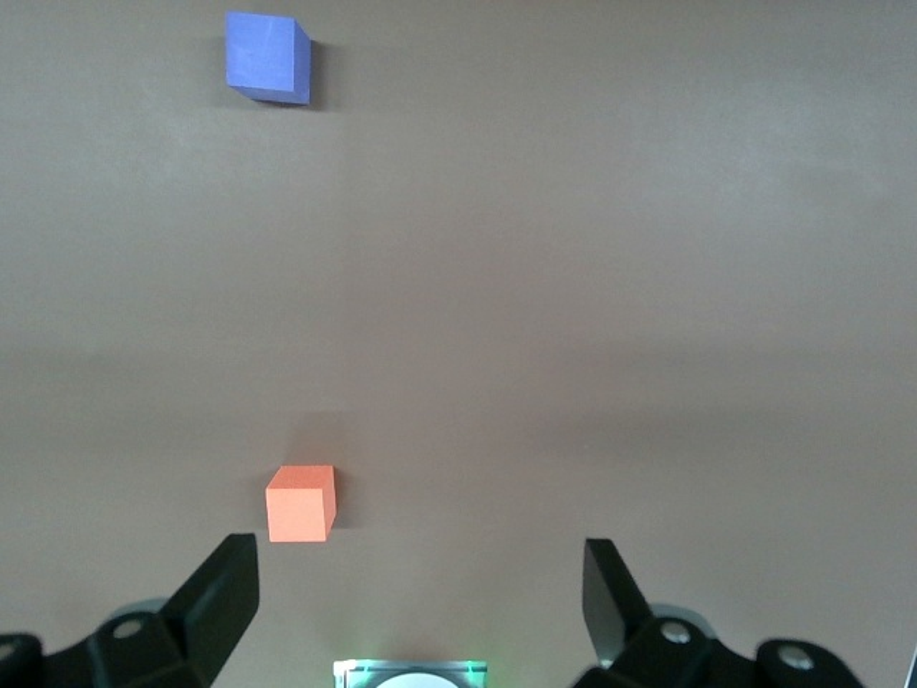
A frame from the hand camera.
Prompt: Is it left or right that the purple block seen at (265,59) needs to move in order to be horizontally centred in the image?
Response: Right

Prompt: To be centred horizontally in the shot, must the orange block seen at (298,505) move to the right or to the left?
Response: Right

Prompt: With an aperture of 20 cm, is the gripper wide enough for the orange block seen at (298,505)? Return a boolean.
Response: True

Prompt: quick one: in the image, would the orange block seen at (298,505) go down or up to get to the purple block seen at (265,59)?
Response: Up

